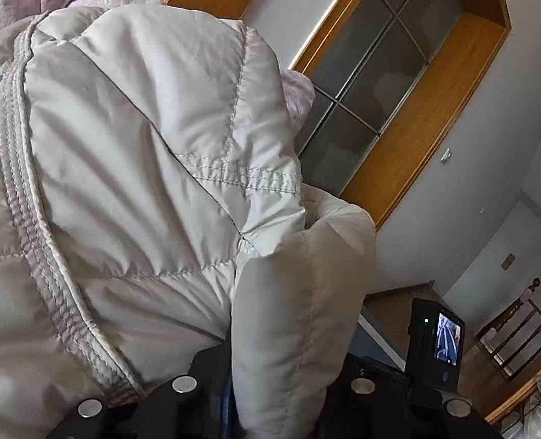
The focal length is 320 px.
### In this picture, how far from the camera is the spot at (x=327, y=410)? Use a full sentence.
The depth of the spot at (x=327, y=410) is 0.07 meters.

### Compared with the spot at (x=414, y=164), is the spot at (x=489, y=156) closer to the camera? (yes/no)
No

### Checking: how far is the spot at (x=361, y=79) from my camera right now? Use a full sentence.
From the viewpoint of this photo, the spot at (x=361, y=79) is 1.28 meters away.

